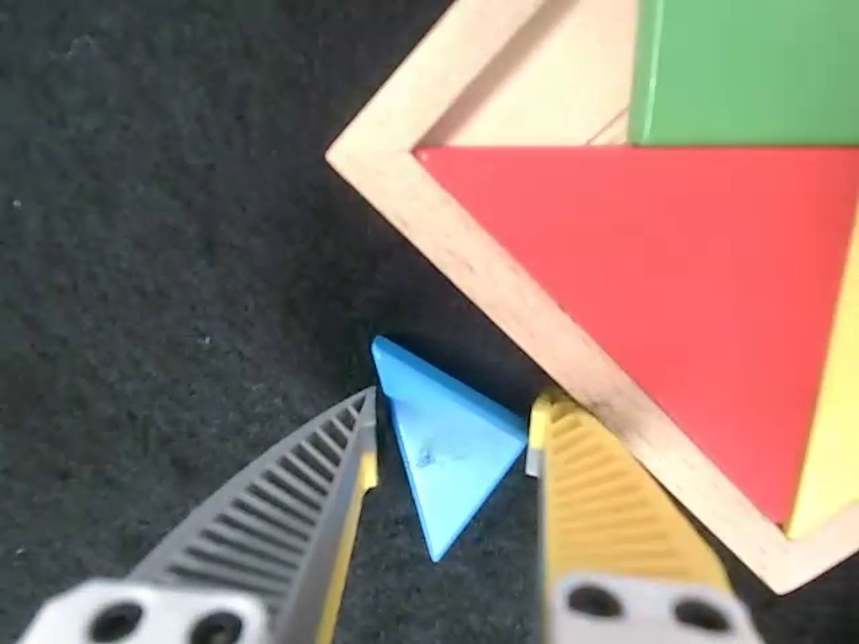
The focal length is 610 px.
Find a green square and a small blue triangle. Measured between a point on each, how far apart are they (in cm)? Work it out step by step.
Green square: pixel (752, 66), depth ≈ 9.1 cm
Small blue triangle: pixel (444, 436), depth ≈ 11.4 cm
Offset in the image plane ≈ 7.4 cm
Depth offset = 11.4 − 9.1 = 2.3 cm
Total distance = √(offset in the image plane² + depth offset²) = √(7.4² + 2.3²) = 7.7 cm
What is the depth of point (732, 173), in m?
0.094
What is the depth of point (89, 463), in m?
0.130
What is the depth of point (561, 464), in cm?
10.1
